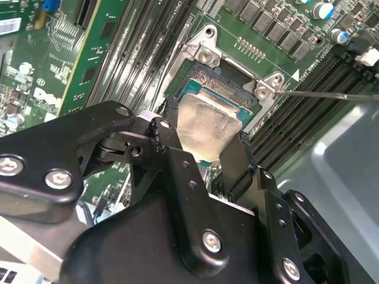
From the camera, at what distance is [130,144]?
10.3 cm

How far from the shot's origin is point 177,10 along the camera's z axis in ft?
0.447

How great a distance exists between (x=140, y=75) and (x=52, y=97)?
6.8 cm

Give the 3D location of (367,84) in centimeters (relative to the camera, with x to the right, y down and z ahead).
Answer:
(12.2, -3.9, 15.9)

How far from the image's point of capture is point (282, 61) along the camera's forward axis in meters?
0.153

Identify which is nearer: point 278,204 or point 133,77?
point 278,204

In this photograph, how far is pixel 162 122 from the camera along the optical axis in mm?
114

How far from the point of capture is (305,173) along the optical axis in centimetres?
18.6

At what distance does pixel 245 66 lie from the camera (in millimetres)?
154

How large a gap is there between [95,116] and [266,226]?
0.075 m

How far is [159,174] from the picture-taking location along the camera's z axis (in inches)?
3.51

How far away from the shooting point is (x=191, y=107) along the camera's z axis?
13.9cm

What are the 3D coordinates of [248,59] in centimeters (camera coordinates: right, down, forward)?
(3.9, -5.3, 15.2)

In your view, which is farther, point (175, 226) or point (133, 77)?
point (133, 77)

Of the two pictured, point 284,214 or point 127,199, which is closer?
point 284,214

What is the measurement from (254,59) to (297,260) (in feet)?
0.396

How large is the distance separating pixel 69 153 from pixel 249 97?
4.98 inches

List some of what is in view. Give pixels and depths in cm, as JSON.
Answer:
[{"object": "cpu", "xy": [207, 127], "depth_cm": 14.6}]
